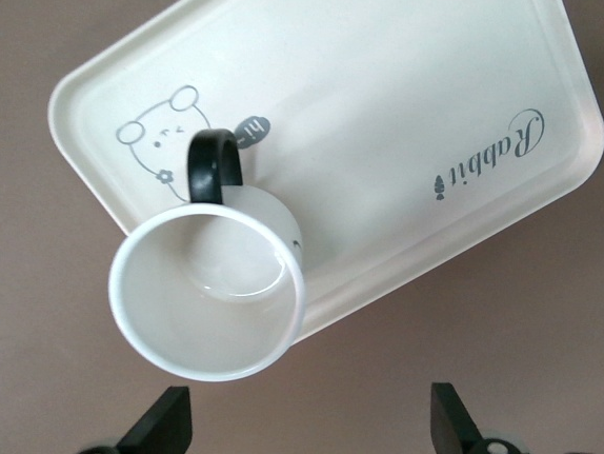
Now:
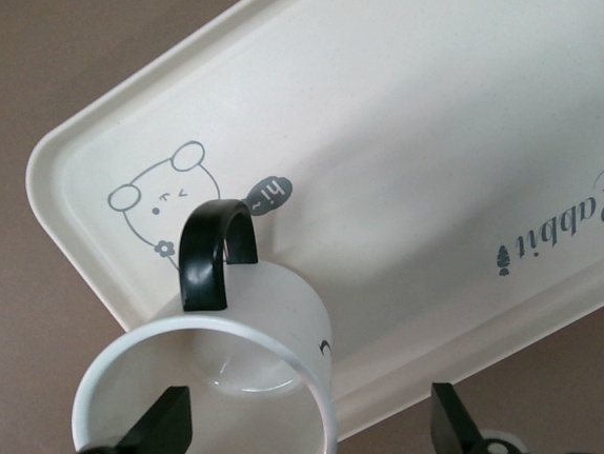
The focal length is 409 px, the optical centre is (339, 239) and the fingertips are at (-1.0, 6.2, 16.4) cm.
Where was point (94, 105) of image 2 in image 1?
[105, 53]
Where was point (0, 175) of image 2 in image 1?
[21, 112]
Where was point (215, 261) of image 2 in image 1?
[214, 172]
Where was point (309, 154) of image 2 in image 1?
[284, 98]
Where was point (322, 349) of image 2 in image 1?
[294, 245]
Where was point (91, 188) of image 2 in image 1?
[102, 123]
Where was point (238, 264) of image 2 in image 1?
[227, 185]
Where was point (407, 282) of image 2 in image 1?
[363, 205]
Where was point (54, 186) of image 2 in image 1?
[71, 121]
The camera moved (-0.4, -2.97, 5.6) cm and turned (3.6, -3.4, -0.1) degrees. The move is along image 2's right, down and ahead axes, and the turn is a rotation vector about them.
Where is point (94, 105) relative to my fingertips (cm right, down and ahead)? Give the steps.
In image 1: (105, 53)
Lens distortion: small
Without the rotation = (105, 53) rotated by (-3.6, 3.4, 0.1) degrees = (142, 88)
Parallax in x = 142 - 94 = 48 px
Pixels from centre = 142 - 339 = -197 px
Depth = (focal length * move right - pixels from centre * move ahead) / parallax = (409 * (-0.4) - (-197) * 5.6) / 48 = (-163.6 - (-1103.2)) / 48 = 939.6 / 48 = 19.6 cm
Right of the camera = (x - centre x) * depth / focal length = (94 - 339) * 19.6 / 409 = -11.7 cm
Down from the camera = (y - centre y) * depth / focal length = (105 - 239) * 19.6 / 409 = -6.4 cm
Offset = (right, down, depth) - fingertips = (-11.7, -6.4, 19.6) - (-1.0, 6.2, 16.4) = (-10.7, -12.6, 3.2) cm
If I closed now, would that point be between the fingertips? no
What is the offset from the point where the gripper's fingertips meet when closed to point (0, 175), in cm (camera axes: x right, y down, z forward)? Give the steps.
In image 1: (21, 112)
Lens distortion: small
Without the rotation = (21, 112) rotated by (-3.6, 3.4, 0.1) degrees = (63, 144)
Parallax in x = 63 - 0 = 63 px
Pixels from centre = 63 - 339 = -276 px
Depth = (focal length * move right - pixels from centre * move ahead) / parallax = (409 * (-0.4) - (-276) * 5.6) / 63 = (-163.6 - (-1545.6)) / 63 = 1382 / 63 = 21.9 cm
Right of the camera ~ -18.3 cm
Down from the camera ~ -3.5 cm
Offset = (right, down, depth) - fingertips = (-18.3, -3.5, 21.9) - (-1.0, 6.2, 16.4) = (-17.3, -9.7, 5.5) cm
If I closed now, would that point be between the fingertips? no
